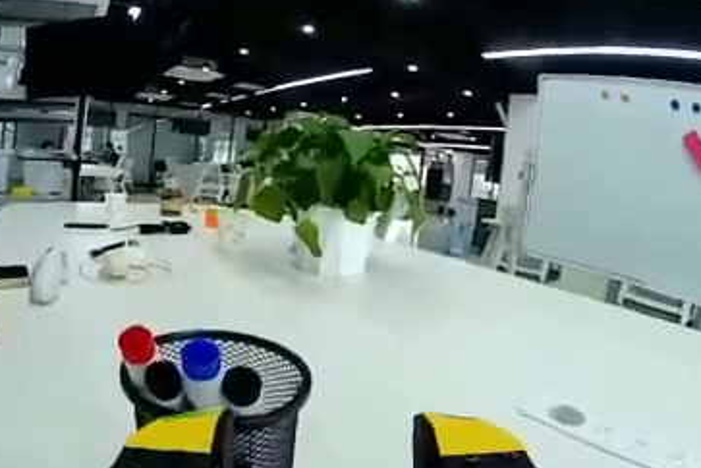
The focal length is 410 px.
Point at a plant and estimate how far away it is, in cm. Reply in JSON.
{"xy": [308, 163], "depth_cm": 68.7}
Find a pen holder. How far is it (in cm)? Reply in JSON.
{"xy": [265, 438], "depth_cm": 14.9}
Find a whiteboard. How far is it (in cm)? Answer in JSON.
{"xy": [624, 207], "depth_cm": 91.0}
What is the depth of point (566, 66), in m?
3.63
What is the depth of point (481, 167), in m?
4.91
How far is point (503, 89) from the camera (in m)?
4.84
